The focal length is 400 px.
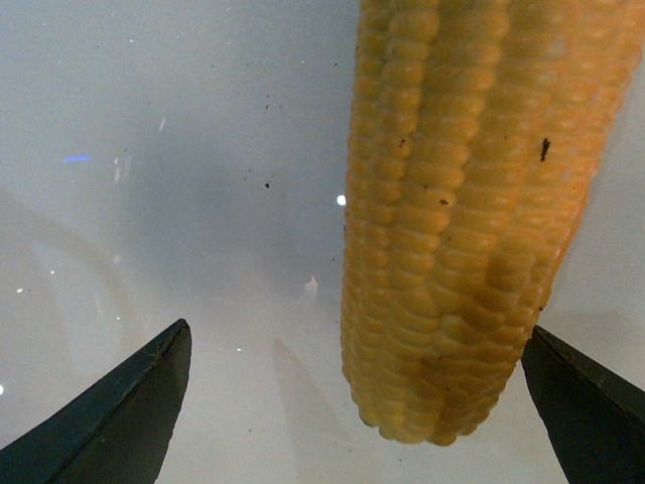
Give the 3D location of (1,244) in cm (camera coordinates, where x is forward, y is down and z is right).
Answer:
(14.3, -0.1, -11.6)

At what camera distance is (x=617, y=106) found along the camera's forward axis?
0.207 feet

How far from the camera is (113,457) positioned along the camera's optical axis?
6.9 centimetres

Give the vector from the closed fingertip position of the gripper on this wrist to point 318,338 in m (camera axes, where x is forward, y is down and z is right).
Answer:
(0.033, 0.008, -0.009)

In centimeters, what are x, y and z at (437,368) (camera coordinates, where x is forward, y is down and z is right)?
(7.7, 2.3, 2.2)

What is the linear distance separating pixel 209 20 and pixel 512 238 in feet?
0.323

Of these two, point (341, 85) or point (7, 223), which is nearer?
point (341, 85)

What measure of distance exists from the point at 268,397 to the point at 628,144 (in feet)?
0.437

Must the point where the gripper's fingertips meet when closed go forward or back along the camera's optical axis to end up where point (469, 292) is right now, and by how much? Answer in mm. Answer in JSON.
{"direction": "back", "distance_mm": 31}

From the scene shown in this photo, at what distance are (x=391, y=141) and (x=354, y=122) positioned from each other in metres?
0.013

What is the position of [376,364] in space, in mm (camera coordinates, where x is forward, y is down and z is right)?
(83, 24, 11)

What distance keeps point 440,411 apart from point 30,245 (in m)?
0.146

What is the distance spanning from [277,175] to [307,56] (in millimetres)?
34

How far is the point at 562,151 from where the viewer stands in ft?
0.199

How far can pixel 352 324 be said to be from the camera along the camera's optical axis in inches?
3.49

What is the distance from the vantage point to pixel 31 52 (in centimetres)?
12.2

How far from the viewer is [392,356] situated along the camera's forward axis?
0.080m

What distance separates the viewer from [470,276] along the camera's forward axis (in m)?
0.068

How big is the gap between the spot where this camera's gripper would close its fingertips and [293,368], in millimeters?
46

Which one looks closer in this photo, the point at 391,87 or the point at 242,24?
the point at 391,87

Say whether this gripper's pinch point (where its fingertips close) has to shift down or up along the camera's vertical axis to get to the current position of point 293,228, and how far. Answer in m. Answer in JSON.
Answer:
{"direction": "up", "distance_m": 0.028}

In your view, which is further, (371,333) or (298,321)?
(298,321)

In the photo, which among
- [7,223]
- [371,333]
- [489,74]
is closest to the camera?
[489,74]

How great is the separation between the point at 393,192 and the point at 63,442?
0.066 meters

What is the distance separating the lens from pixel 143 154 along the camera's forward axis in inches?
4.90

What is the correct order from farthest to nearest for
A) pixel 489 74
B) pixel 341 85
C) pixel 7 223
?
pixel 7 223
pixel 341 85
pixel 489 74

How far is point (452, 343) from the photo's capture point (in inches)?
2.90
